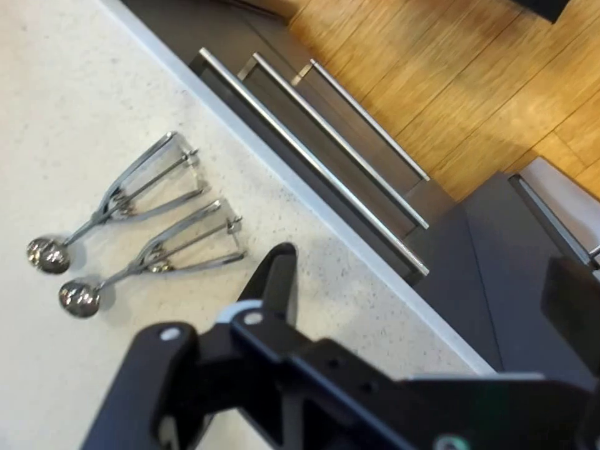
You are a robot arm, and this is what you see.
Which is at less depth: the spot at pixel <520, 319> or the spot at pixel <169, 238>? Tell me briefly.
Closer: the spot at pixel <169, 238>

how far the spot at pixel <145, 404> from the spot at pixel <520, 319>
[cm] Tell me briefly.
57.2 centimeters or so.

Give me the range from the camera to the spot at pixel <145, 404>. [cm] Tell me briefly.
It's 9.0 centimeters away.

please estimate depth for the spot at pixel <371, 304>
[cm] Tell me briefly.
Maybe 43.4 centimeters.

Of the spot at pixel <374, 383> and the spot at pixel <279, 132>, which is a longer way from the camera? Tell me briefly.
I think the spot at pixel <279, 132>.

Looking at this photo, what's the depth of the spot at pixel <100, 110> in cm? Tell me briefly.
Estimated at 42.0 centimeters.

How far are the spot at pixel <374, 383> and the spot at pixel <100, 110> from each other in cm? Tell me briefly.
They're about 40.6 centimeters apart.

